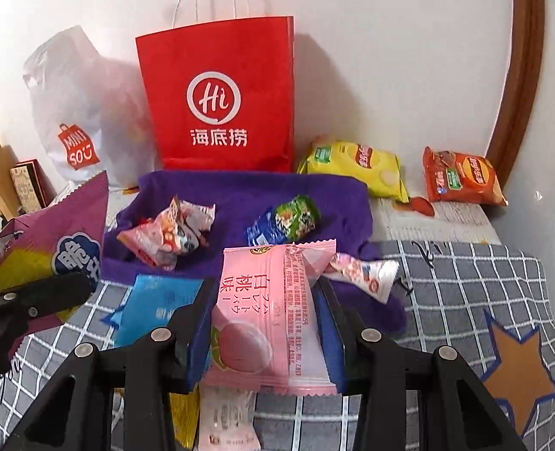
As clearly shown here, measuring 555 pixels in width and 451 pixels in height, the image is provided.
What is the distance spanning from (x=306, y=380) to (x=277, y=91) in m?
0.342

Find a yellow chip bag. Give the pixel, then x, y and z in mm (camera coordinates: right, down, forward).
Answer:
(356, 166), at (131, -97, 420)

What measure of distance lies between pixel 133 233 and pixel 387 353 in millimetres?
281

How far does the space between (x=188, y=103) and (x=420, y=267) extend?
0.403 m

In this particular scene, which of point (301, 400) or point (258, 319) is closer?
point (258, 319)

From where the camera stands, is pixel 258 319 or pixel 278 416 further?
pixel 278 416

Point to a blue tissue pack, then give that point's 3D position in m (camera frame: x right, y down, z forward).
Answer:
(158, 303), at (-0.106, 0.071, 0.215)

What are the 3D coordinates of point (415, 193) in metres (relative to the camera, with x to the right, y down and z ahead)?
(0.252, -0.056, 0.437)

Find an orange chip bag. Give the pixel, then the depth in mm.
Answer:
[459, 176], 408 mm

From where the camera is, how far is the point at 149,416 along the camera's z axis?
0.044 meters

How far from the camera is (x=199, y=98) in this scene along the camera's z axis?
13.76 inches

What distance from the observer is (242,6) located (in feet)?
1.073

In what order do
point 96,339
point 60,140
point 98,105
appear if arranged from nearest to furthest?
1. point 96,339
2. point 98,105
3. point 60,140

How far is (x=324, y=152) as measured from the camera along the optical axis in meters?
0.432

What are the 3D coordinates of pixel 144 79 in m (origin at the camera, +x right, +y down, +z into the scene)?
(-0.203, -0.224, 0.326)

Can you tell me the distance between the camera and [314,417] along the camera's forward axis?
0.633ft

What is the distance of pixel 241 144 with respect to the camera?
39.3 cm

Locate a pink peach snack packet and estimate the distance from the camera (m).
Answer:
(265,312), 0.095 m

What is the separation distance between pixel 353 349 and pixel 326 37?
45.9 cm

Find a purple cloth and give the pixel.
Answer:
[244, 200]

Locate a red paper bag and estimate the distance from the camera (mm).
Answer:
[222,97], 345 mm

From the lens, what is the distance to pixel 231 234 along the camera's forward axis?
355 millimetres

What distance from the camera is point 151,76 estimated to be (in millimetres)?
323
